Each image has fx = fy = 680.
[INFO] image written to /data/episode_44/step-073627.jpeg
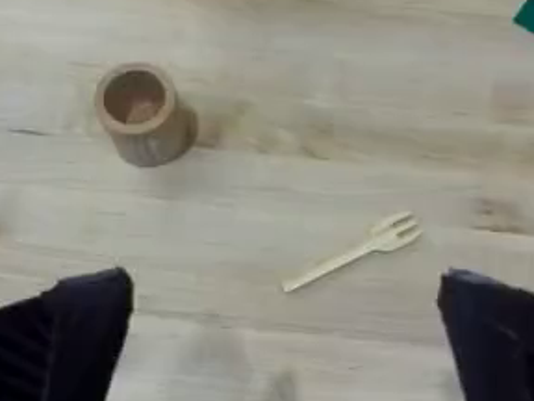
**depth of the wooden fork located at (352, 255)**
Approx. 49.2 centimetres.

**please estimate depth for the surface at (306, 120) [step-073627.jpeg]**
Approx. 54.0 centimetres.

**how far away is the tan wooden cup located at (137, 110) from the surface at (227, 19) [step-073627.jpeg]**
Approx. 12.0 centimetres.

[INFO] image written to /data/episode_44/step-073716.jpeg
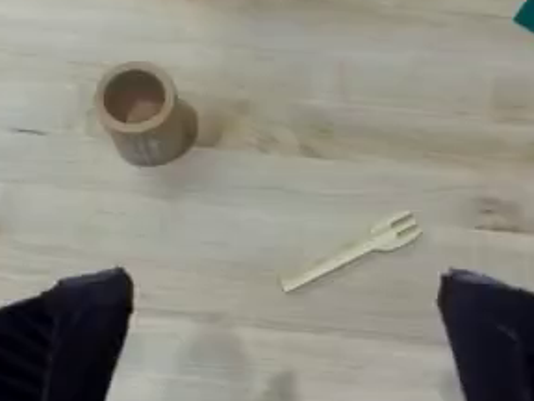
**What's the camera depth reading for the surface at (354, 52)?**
Approx. 56.1 centimetres.

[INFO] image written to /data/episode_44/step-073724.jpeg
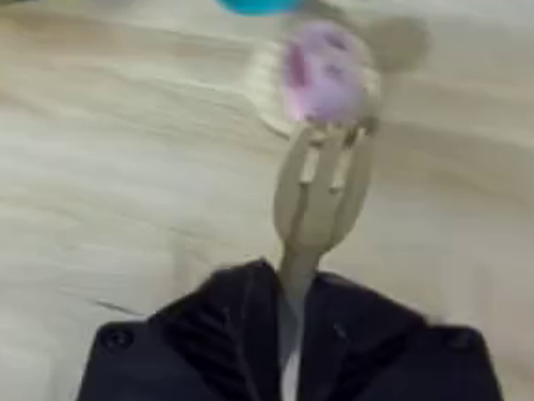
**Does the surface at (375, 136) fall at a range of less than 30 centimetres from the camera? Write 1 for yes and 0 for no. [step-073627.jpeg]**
0

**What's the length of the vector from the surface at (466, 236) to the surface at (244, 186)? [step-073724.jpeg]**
Approx. 16.2 centimetres.

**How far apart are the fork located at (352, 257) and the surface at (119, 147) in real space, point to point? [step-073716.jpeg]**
Approx. 19.1 centimetres.

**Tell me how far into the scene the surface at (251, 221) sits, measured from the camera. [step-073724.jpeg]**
Approx. 48.8 centimetres.

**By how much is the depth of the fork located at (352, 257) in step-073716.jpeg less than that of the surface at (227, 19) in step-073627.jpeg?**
8.4 centimetres.

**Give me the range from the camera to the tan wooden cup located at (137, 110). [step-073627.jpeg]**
Approx. 51.8 centimetres.

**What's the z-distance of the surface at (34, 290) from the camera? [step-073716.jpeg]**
Approx. 49.5 centimetres.

